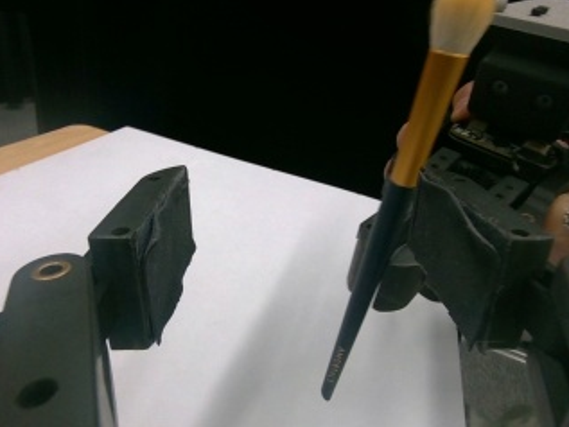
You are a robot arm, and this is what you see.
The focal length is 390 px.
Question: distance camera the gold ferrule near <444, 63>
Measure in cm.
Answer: about 8.6 cm

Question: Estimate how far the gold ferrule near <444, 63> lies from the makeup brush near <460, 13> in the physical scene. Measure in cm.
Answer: about 1.0 cm

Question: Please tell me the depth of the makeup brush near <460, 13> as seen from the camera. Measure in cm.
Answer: about 8.1 cm

